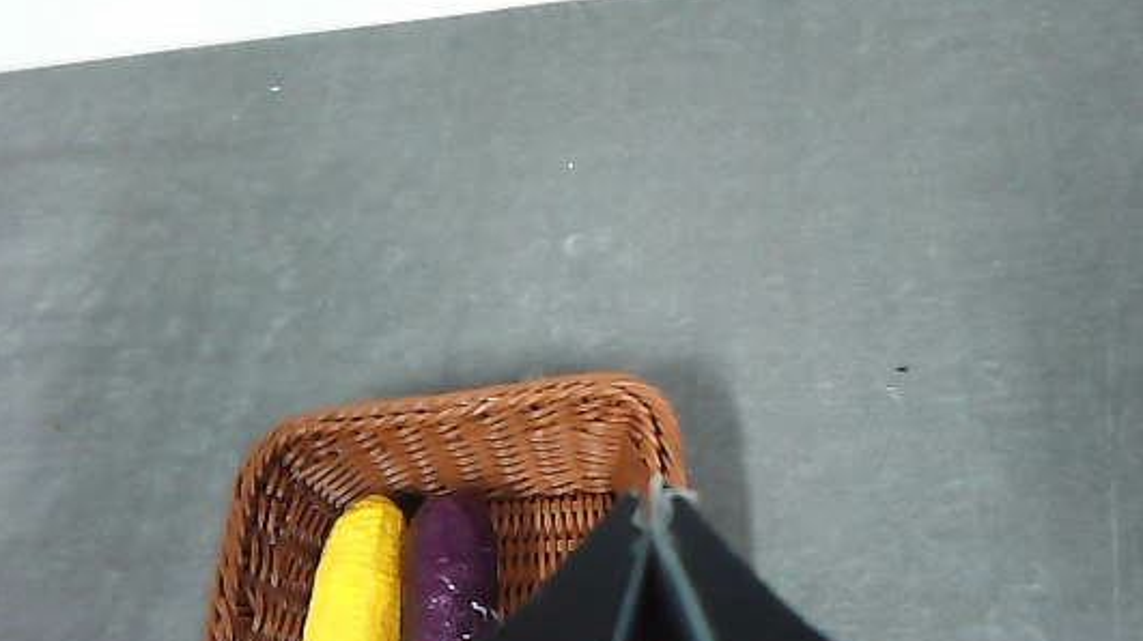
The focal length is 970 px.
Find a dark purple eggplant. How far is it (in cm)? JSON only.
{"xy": [453, 549], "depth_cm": 39.6}
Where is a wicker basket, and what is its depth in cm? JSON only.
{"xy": [552, 448], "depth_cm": 43.3}
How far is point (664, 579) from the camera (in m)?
0.11
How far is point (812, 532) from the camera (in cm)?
43.7
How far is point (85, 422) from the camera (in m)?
0.53
